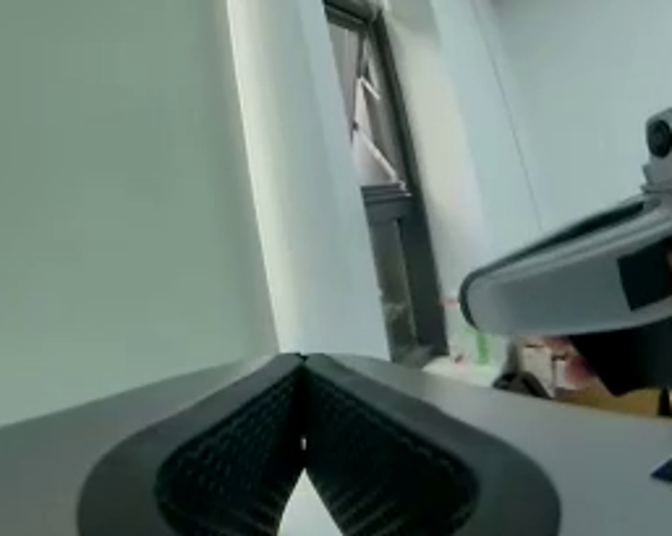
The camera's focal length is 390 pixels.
Pixel (555,79) has a depth from the camera of 2.0 m.
For pixel (377,341) versus pixel (545,64), closer to the camera is pixel (377,341).
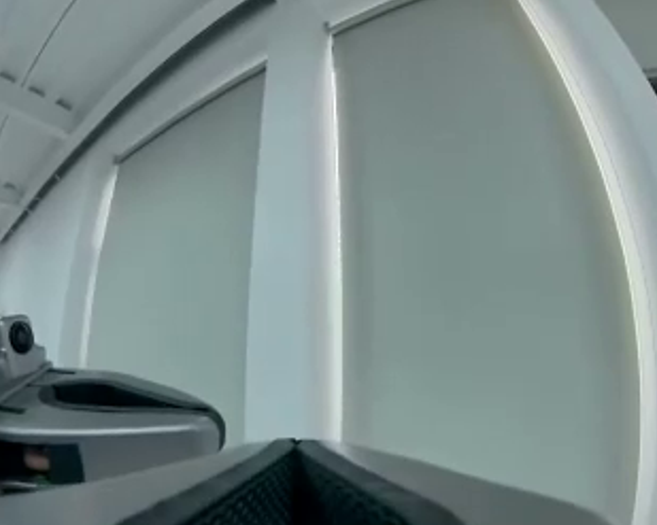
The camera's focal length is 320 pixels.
Pixel (205,266) has a depth from the camera of 1.2 m.
For pixel (162,281) versus pixel (358,60), closer to the camera is pixel (358,60).
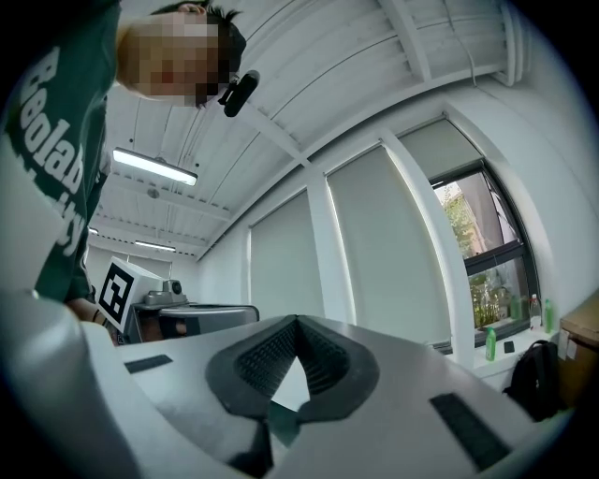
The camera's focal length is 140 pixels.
Pixel (378,129) has a depth from the camera of 1.0 m.
For pixel (366,194) versus pixel (217,264), closer to the camera is pixel (366,194).
